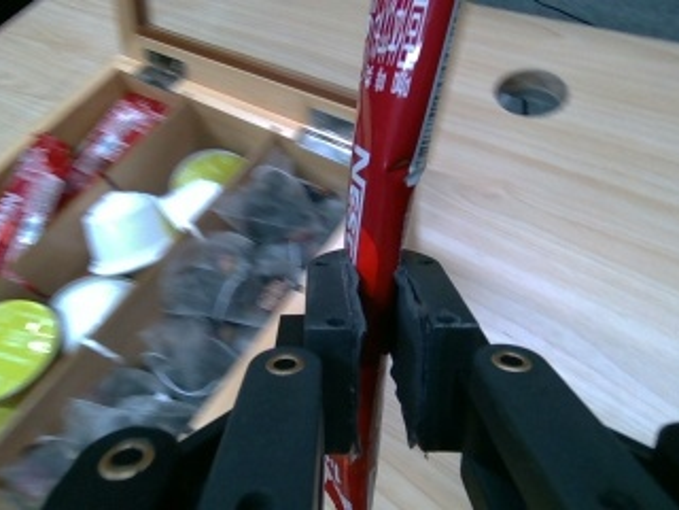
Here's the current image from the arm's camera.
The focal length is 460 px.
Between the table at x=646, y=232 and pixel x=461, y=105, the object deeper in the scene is pixel x=461, y=105.
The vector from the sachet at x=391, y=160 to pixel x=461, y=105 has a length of 28.4 cm.
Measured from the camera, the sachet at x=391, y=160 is 8.1 cm away.
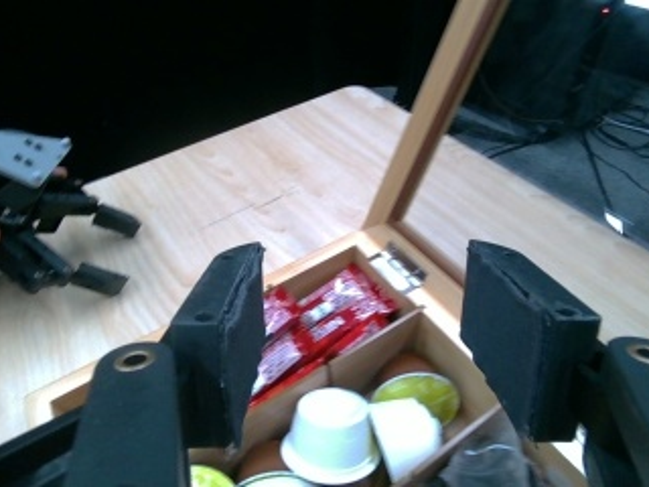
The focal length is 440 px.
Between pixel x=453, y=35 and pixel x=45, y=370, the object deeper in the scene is pixel x=45, y=370.
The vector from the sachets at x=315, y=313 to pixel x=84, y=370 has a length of 14.1 cm.
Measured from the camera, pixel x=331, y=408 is 22.9 cm away.
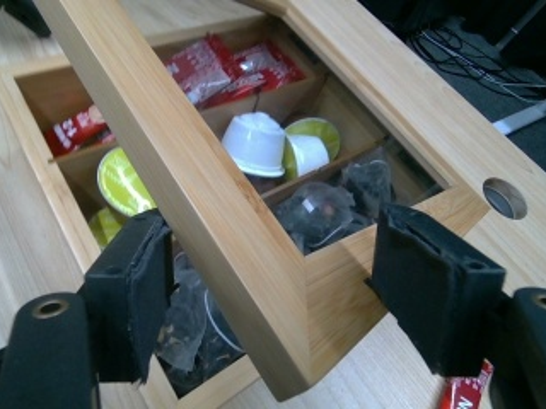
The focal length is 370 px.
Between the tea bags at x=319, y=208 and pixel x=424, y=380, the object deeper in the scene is pixel x=424, y=380.
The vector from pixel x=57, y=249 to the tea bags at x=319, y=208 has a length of 17.5 cm.
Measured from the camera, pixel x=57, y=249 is 23.6 cm away.
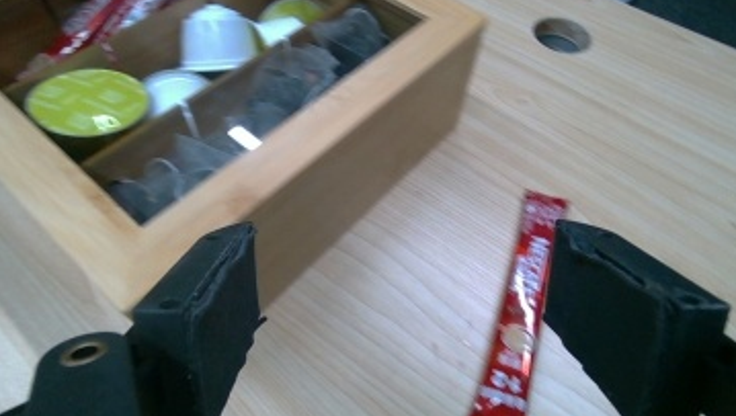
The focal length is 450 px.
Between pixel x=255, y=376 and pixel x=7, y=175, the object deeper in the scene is pixel x=255, y=376.
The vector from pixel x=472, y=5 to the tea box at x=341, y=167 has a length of 27.3 cm.
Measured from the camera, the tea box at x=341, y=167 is 21.2 cm away.
